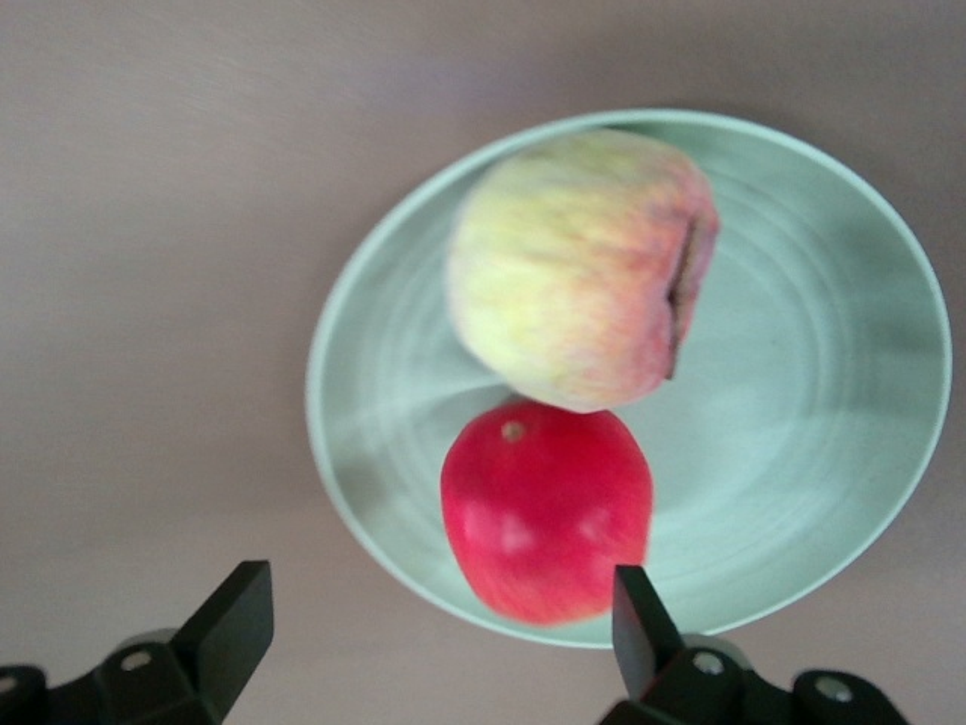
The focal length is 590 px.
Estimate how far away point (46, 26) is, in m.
0.189
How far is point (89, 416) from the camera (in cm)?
25.7
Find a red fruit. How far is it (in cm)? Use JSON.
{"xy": [548, 487], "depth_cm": 16.6}
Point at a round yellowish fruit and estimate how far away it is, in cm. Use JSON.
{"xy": [581, 245], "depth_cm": 13.3}
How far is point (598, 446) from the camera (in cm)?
17.5
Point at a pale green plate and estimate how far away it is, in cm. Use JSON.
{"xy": [790, 434], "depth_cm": 22.9}
